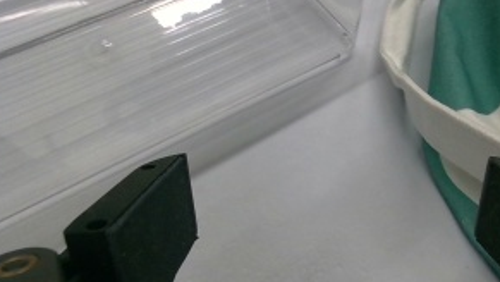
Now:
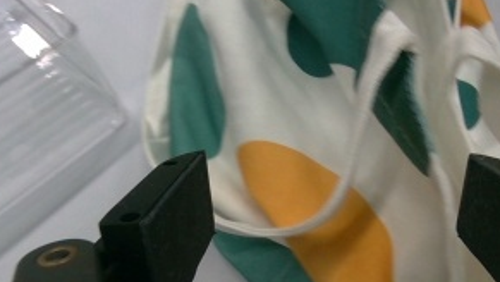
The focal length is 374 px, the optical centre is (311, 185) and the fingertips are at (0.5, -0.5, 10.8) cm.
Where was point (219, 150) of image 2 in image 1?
[498, 106]
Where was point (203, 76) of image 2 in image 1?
[499, 7]
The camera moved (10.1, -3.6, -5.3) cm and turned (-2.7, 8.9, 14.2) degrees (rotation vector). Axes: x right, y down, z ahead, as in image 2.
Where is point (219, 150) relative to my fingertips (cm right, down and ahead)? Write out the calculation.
Match in image 1: (498, 106)
Lens distortion: small
Without the rotation = (498, 106) rotated by (2.7, -8.9, -14.2) degrees = (407, 58)
Shift in x = 407 − 219 = 188 px
Pixels from centre = 407 − 311 = 96 px
Depth = (focal length × move right − pixels from centre × move ahead) / shift = (374 × 10.1 − 96 × (-5.3)) / 188 = (3777.4 − (-508.8)) / 188 = 4286.2 / 188 = 22.8 cm
Right of the camera = (x − centre x) × depth / focal length = (219 − 311) × 22.8 / 374 = -5.6 cm
Down from the camera = (y − centre y) × depth / focal length = (150 − 185) × 22.8 / 374 = -2.1 cm
From the fingertips = (right, down, depth) − fingertips = (-5.6, -2.1, 22.8) − (0.5, -0.5, 10.8) = (-6.1, -1.6, 12.0) cm
Is that point where the fingertips would close? no
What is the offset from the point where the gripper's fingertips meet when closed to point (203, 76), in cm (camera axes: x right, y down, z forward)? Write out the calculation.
Match in image 1: (499, 7)
Lens distortion: small
Without the rotation = (499, 7) rotated by (2.7, -8.9, -14.2) degrees = (387, -38)
Shift in x = 387 − 203 = 184 px
Pixels from centre = 387 − 311 = 76 px
Depth = (focal length × move right − pixels from centre × move ahead) / shift = (374 × 10.1 − 76 × (-5.3)) / 184 = (3777.4 − (-402.8)) / 184 = 4180.2 / 184 = 22.7 cm
Right of the camera = (x − centre x) × depth / focal length = (203 − 311) × 22.7 / 374 = -6.6 cm
Down from the camera = (y − centre y) × depth / focal length = (76 − 185) × 22.7 / 374 = -6.6 cm
From the fingertips = (right, down, depth) − fingertips = (-6.6, -6.6, 22.7) − (0.5, -0.5, 10.8) = (-7.1, -6.1, 11.9) cm
Is that point where the fingertips would close? no
